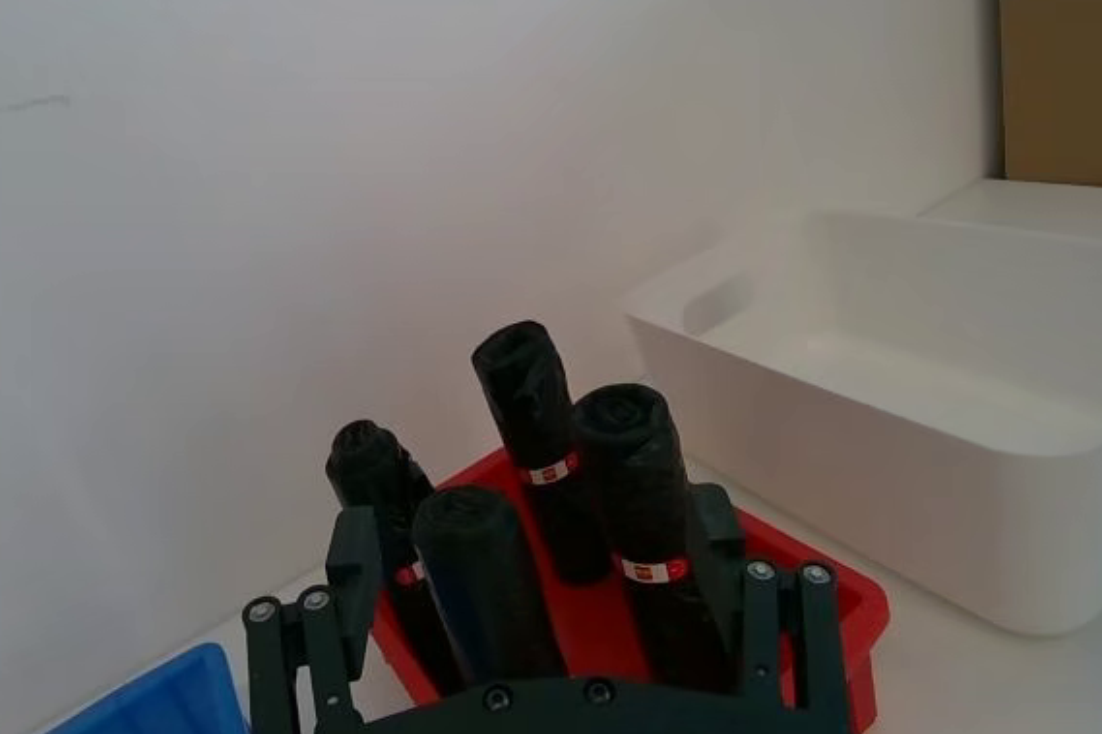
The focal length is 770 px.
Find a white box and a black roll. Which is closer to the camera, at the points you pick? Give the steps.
White box: at (905, 378), depth ≈ 53.9 cm
Black roll: at (518, 363), depth ≈ 38.6 cm
Depths: 38.6 < 53.9
Closer: black roll
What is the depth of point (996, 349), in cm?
48.8
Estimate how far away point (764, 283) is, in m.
0.59
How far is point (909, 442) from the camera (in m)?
0.34
